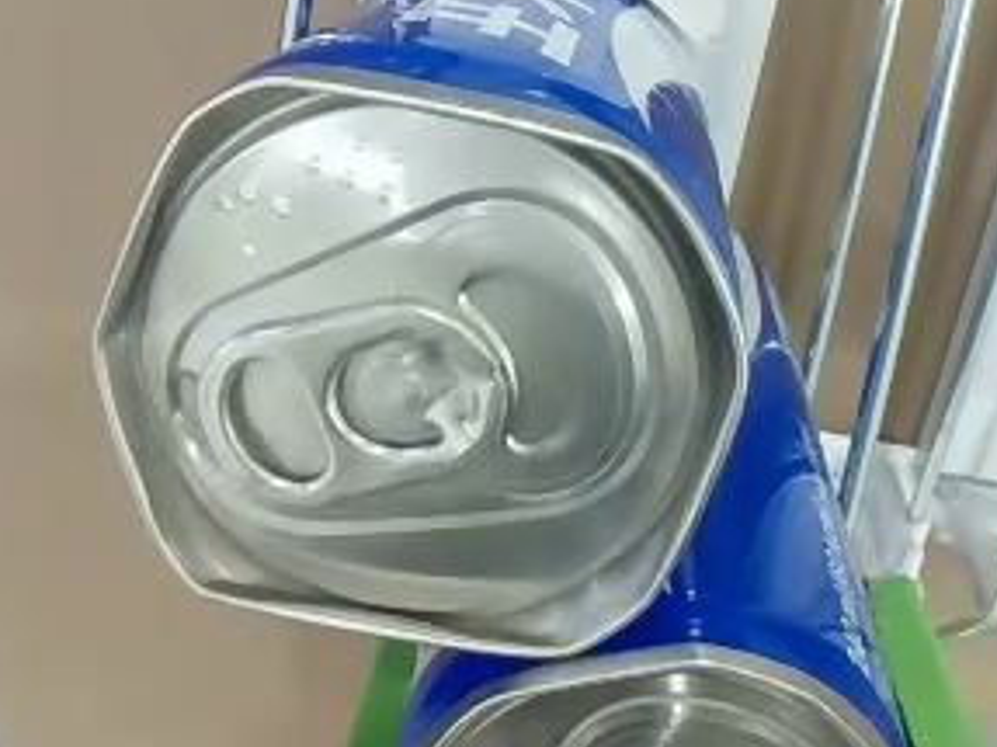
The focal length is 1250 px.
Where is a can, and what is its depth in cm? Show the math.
Position in the image: (425, 328)
Edges: (132, 231), (744, 342)
Apparent size = √((744 − 132)² + (342 − 231)²) = 622 px
Real size ≈ 4.7 cm
Distance from the camera = focal length × real size ÷ apparent size = 1250 × 4.7 ÷ 622 = 9.4 cm
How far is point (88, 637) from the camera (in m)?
0.28
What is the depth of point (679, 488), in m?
0.10
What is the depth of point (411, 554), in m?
0.10
